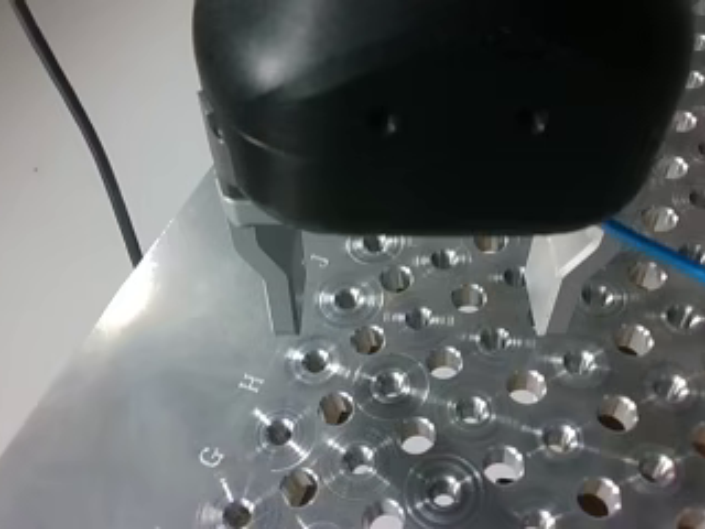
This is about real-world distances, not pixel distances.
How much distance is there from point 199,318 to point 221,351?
0.013m

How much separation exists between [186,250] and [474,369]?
0.089 metres

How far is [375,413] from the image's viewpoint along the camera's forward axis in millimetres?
155

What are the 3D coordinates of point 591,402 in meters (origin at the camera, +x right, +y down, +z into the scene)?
(0.054, 0.031, 0.149)

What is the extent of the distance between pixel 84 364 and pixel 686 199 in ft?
0.542

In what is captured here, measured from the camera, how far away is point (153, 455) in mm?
156

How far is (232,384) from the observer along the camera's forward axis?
16.5 centimetres

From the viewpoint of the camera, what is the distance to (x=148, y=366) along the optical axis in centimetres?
17.1

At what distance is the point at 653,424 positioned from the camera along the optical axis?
0.145 m

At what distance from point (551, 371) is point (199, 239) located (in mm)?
105

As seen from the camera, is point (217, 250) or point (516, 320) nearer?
point (516, 320)

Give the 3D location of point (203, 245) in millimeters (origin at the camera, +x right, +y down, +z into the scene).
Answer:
(-43, -5, 194)

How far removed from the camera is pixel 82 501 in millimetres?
151

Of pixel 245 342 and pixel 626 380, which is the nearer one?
pixel 626 380

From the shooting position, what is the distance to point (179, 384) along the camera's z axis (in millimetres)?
167

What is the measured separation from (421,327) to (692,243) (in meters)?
0.074

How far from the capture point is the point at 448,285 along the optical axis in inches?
6.85

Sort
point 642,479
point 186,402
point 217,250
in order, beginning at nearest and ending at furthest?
point 642,479, point 186,402, point 217,250

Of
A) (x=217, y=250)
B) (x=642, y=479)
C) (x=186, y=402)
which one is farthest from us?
(x=217, y=250)

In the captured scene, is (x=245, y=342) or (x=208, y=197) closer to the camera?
(x=245, y=342)

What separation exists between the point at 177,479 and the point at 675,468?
10.9 centimetres

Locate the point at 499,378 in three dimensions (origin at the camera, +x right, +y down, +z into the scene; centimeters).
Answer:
(3.5, 2.7, 15.6)

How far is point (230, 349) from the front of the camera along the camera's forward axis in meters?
0.171
